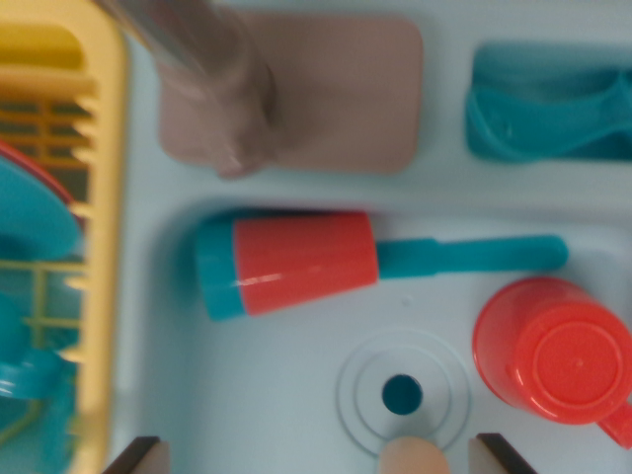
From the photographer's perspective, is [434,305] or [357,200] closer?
[357,200]

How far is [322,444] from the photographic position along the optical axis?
0.892ft

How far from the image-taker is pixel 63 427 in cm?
20.2

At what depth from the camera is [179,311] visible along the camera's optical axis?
24.4cm

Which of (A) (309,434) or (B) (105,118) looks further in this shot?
(A) (309,434)

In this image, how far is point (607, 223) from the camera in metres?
0.239

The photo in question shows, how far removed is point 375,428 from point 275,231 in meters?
0.104

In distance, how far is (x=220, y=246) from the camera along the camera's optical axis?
230mm

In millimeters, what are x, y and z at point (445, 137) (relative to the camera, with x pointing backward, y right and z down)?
(-202, 42, -35)

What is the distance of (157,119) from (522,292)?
0.159 meters

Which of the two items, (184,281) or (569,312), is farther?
(184,281)

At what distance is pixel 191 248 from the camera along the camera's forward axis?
244mm

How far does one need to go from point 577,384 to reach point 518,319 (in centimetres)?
3.0

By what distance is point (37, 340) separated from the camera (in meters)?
0.263

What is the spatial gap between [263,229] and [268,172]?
3.8 cm

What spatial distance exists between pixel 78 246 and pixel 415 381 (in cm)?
15.7

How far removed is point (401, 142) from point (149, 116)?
85 millimetres

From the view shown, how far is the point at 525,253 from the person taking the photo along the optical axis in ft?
0.854

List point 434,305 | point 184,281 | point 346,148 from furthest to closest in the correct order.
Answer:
point 434,305 > point 184,281 > point 346,148

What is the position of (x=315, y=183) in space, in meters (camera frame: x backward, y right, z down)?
(-0.205, -0.002, -0.021)

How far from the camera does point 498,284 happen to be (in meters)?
0.266

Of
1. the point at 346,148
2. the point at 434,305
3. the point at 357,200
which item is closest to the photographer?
the point at 346,148

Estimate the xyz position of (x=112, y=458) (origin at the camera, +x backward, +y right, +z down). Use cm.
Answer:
(-20.9, -7.1, 7.4)
